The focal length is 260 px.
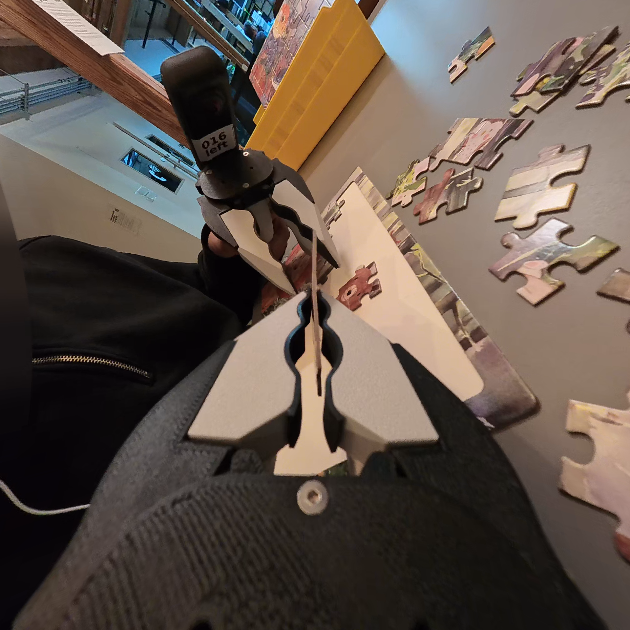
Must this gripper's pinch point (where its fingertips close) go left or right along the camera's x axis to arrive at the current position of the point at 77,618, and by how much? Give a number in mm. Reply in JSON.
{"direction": "left", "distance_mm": 33}

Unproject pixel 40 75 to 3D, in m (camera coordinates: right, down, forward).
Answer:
(-3.865, -3.366, 3.722)

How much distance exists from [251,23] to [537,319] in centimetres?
716.9

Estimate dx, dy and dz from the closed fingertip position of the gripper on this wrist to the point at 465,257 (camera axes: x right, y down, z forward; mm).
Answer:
(87, -19, 1)

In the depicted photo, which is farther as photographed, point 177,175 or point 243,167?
point 177,175

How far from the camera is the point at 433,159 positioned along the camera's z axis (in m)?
0.212

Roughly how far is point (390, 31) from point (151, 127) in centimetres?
623.5

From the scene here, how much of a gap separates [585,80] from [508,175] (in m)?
0.053

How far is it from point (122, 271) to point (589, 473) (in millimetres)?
411

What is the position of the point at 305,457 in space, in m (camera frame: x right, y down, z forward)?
(-0.007, 0.104, 0.192)

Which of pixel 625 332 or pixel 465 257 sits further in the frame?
pixel 465 257

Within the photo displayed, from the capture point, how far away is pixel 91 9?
404.9 cm

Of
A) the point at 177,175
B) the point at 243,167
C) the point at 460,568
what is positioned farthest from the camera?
the point at 177,175

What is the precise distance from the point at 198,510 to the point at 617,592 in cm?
11.6

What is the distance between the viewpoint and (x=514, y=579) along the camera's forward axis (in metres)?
0.041

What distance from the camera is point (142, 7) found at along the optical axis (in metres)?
4.718

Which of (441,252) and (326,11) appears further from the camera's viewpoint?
(326,11)

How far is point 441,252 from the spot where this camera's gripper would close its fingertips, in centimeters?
8.6

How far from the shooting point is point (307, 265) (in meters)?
0.314

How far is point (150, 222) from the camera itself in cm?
366.6

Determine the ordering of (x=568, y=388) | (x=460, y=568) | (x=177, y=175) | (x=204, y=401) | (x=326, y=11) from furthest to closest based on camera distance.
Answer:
1. (x=177, y=175)
2. (x=326, y=11)
3. (x=568, y=388)
4. (x=204, y=401)
5. (x=460, y=568)

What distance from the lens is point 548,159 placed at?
0.136 meters

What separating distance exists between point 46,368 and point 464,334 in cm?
30.3

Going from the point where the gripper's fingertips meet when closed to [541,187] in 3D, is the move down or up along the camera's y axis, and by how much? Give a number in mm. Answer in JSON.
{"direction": "up", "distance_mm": 50}

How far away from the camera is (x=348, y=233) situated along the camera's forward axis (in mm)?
270

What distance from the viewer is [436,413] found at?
70 mm

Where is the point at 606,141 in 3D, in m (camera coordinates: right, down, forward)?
(0.132, -0.078, 0.119)
